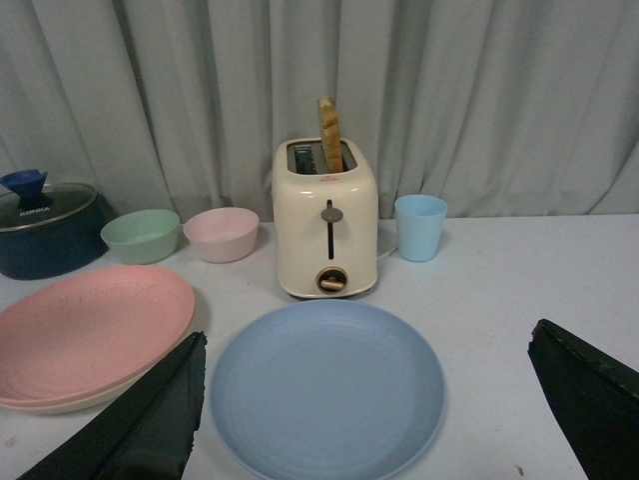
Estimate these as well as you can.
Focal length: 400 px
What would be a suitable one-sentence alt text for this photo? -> A cream toaster stands among pastel dishes on a white table in front of a grey curtain.
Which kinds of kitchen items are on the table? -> toaster, plates, bowls, cup, lidded pot
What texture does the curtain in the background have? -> It hangs in soft vertical folds.
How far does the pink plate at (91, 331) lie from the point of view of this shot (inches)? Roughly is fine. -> 19 inches
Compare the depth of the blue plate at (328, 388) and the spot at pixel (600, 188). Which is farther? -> the spot at pixel (600, 188)
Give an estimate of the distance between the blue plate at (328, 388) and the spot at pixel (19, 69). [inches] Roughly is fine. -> 24 inches
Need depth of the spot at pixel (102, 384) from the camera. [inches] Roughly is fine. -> 14 inches
